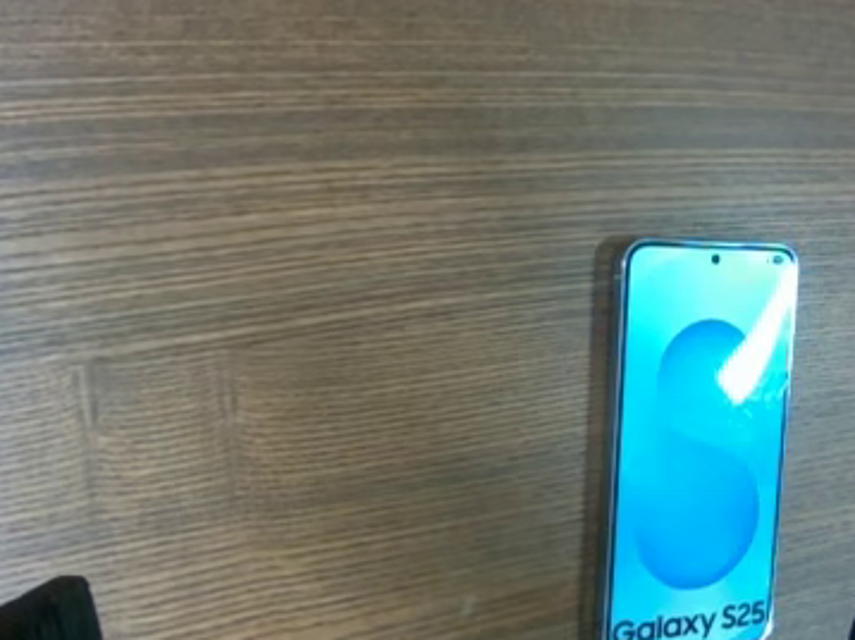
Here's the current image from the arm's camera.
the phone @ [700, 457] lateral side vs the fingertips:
right
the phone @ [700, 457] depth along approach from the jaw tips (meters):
0.15
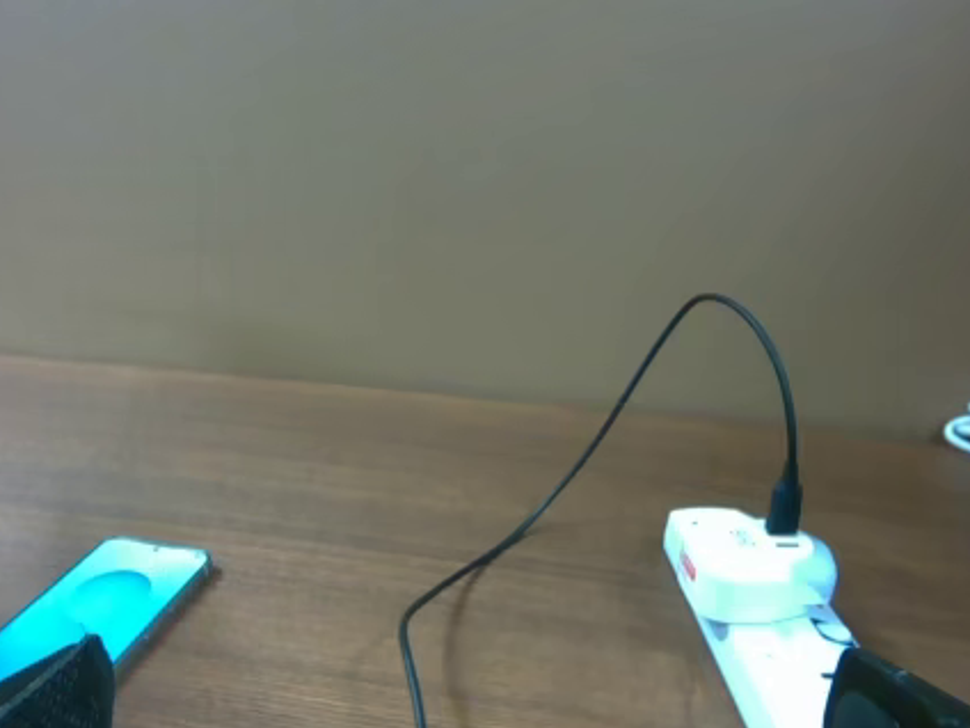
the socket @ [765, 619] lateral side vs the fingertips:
right
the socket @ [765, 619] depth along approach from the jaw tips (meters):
0.21
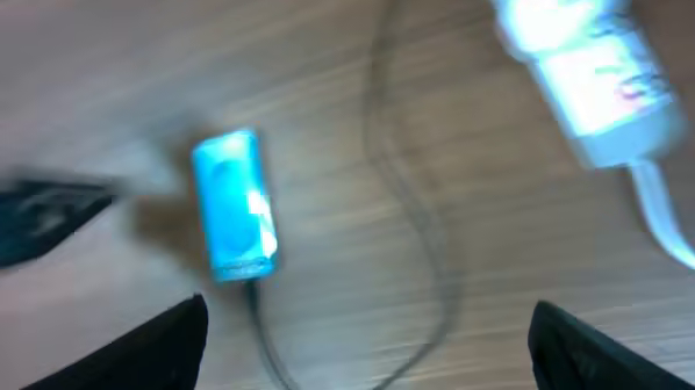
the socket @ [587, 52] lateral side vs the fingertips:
right
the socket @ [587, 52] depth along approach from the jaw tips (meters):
0.23
